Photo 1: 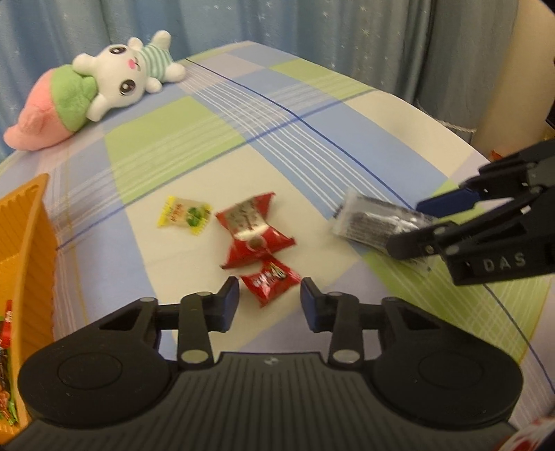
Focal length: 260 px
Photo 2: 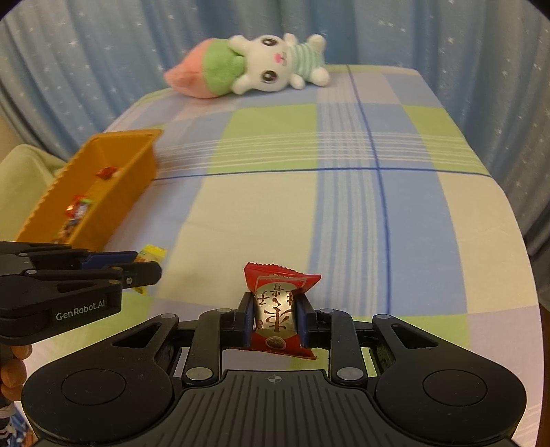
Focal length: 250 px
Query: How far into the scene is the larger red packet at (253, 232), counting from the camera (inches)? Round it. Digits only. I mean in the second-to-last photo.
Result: 7
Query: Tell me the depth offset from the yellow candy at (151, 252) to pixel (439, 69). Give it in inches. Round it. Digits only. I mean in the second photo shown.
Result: 12
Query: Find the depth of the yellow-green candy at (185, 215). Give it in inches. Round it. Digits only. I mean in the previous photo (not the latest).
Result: 8
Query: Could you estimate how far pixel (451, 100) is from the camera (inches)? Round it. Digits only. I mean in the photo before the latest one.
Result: 34
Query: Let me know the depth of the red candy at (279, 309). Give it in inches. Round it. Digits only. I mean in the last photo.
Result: 5
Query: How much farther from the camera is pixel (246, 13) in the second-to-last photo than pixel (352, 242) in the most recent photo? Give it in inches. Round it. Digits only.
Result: 14
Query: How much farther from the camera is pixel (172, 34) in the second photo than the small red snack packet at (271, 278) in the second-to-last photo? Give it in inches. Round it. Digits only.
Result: 14
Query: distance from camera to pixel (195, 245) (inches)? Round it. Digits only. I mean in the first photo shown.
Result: 8
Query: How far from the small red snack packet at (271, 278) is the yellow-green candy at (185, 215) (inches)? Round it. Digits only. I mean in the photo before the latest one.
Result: 4
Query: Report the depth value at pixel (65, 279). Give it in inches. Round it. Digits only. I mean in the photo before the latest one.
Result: 7
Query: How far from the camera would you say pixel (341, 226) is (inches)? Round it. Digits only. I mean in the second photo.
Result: 10
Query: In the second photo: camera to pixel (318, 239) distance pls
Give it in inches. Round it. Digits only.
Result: 9
